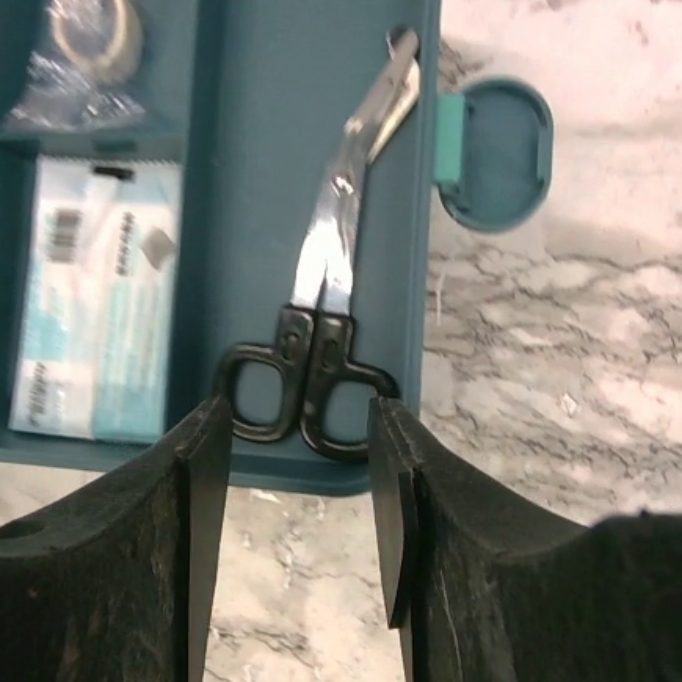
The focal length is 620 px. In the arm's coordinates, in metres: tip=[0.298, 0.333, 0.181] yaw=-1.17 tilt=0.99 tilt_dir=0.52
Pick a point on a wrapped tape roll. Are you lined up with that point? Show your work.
Wrapped tape roll: at (88, 21)
Going straight down, the gripper lands at: (334, 406)
Offset right in the image: about -0.082 m
Offset up in the image: about 0.134 m
Image right, in the arm's axes = (cos(yaw), sin(yaw)) = (cos(-1.17), sin(-1.17)) = (0.390, -0.921)
Image up, in the arm's axes = (-sin(yaw), cos(yaw)) = (0.921, 0.390)
Move = offset right * image right + offset up * image up = -0.082 * (0.390, -0.921) + 0.134 * (0.921, 0.390) = (0.091, 0.128) m
New position = tip + move = (0.298, 0.333) + (0.091, 0.128) = (0.389, 0.461) m
Distance to move = sqrt(0.091^2 + 0.128^2) = 0.157 m
Lined up (within 0.02 m)? 0.157 >= 0.02, so no
